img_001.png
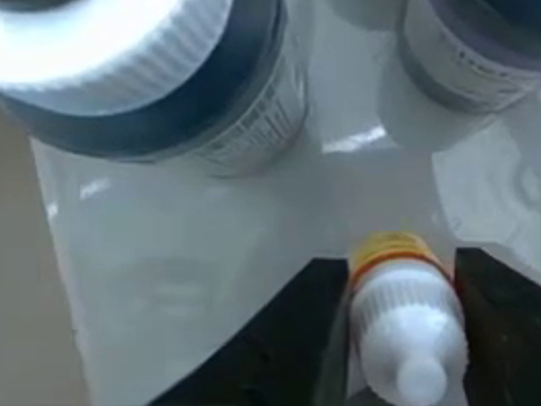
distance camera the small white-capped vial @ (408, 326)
roughly 3.3 in
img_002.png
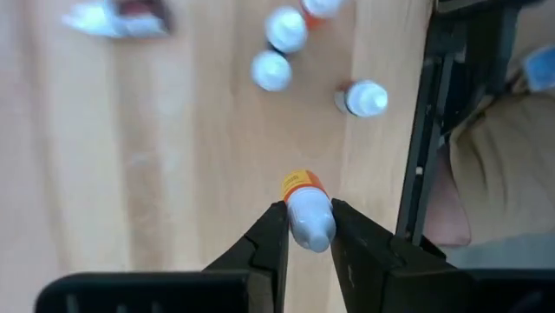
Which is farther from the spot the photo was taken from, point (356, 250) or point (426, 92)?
point (426, 92)
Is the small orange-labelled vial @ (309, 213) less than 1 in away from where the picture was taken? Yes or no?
no
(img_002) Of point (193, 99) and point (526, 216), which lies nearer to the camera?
point (193, 99)
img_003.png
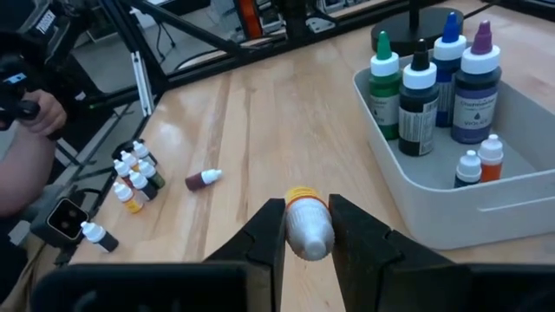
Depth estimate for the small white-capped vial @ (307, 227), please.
roughly 3.4 in
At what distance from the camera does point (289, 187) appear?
roughly 12.9 in
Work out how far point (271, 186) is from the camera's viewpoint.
roughly 13.3 in
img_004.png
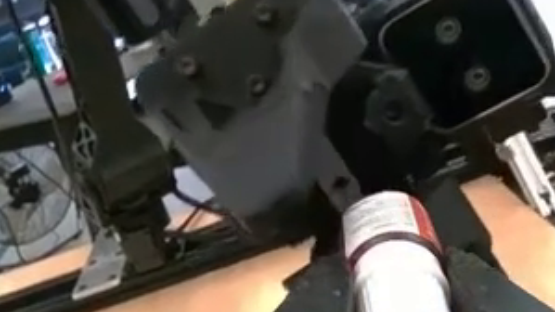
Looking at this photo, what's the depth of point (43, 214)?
roughly 126.9 in
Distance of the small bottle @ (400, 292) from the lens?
roughly 3.5 in
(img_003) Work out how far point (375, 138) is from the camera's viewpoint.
roughly 10.8 in
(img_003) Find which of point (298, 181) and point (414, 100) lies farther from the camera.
point (298, 181)
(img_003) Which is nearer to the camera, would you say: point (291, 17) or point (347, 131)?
point (347, 131)
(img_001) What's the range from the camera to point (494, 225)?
roughly 5.6 in
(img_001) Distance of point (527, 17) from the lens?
roughly 2.6 in
